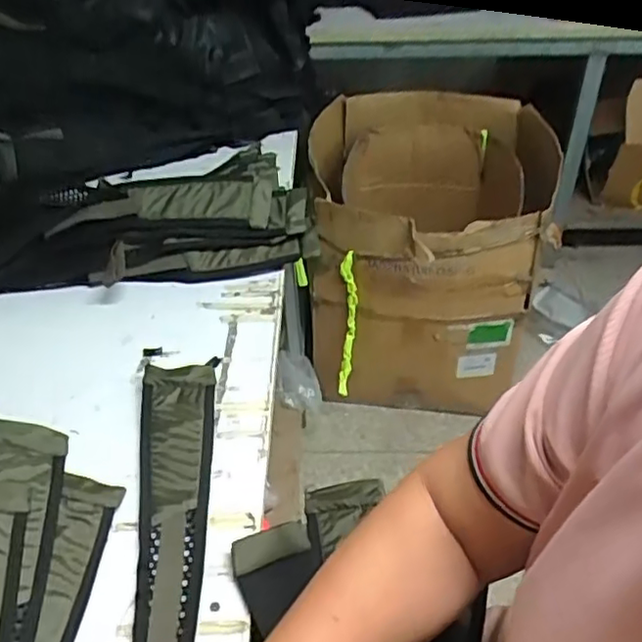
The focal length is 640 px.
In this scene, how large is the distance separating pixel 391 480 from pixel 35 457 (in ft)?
3.549

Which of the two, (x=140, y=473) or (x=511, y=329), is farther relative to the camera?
(x=511, y=329)

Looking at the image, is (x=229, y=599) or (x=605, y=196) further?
(x=605, y=196)

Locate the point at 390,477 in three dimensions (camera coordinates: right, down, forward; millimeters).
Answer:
(169, 377, 1542)

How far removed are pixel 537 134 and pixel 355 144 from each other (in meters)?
0.448

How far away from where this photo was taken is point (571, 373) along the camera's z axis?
322 mm

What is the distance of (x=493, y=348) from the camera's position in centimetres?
144.6

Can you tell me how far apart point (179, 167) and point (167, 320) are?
44.8cm

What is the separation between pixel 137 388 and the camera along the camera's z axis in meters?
0.673

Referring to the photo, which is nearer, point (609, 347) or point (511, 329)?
point (609, 347)

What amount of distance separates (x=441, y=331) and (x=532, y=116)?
612mm

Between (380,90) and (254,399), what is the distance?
143.9 cm

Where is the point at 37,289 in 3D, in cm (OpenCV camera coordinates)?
(-35.6, -4.0, 80.4)

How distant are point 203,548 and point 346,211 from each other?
0.856 m

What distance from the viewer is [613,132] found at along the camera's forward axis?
1.957 meters

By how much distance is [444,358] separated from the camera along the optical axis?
1423 mm

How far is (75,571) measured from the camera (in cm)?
52.2

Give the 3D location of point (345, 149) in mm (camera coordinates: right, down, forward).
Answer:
(65, -450, 1675)

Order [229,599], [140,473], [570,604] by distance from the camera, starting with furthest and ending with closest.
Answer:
1. [140,473]
2. [229,599]
3. [570,604]

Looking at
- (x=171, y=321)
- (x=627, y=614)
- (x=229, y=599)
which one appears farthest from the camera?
(x=171, y=321)

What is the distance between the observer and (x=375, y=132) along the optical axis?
1.671 metres

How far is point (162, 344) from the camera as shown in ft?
2.391

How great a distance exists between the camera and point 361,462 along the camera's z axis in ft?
5.105
